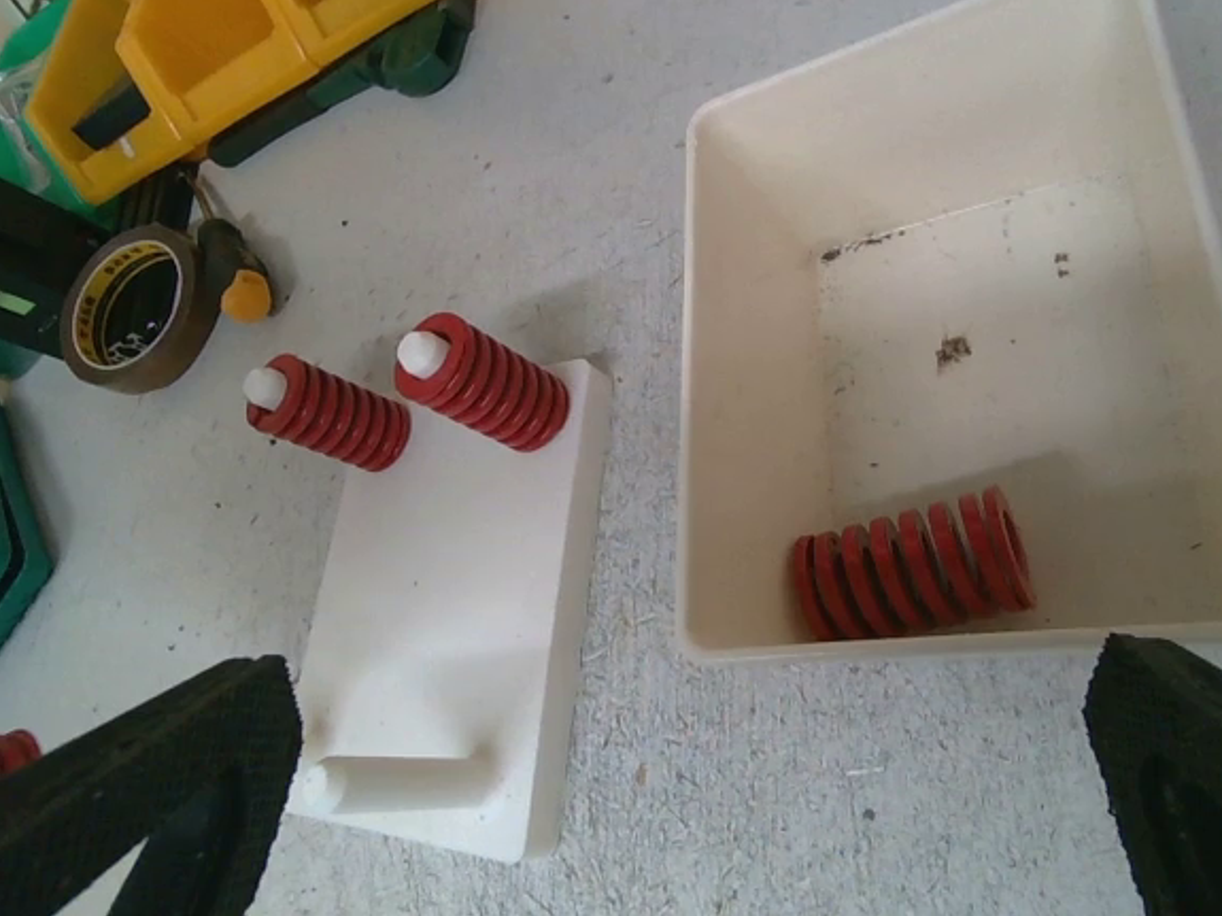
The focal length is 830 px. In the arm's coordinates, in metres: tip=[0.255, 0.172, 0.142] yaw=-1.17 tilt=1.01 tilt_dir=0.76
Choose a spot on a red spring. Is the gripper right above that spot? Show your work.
Red spring: at (885, 579)
Spot straight below the gripper: (956, 749)
Gap right in the image ≈ -0.004 m
Gap up in the image ≈ 0.036 m
Image right, in the arm's axes = (cos(yaw), sin(yaw)) = (cos(-1.17), sin(-1.17)) = (0.390, -0.921)
Image up, in the arm's axes = (-sin(yaw), cos(yaw)) = (0.921, 0.390)
Move = gap right × image right + gap up × image up = -0.004 × (0.390, -0.921) + 0.036 × (0.921, 0.390) = (0.032, 0.018) m
Goal = tip + move = (0.255, 0.172) + (0.032, 0.018) = (0.287, 0.190) m
Distance to move = √(0.032² + 0.018²) = 0.037 m
Lined up (within 0.02 m)? 0.037 ≥ 0.02, so no
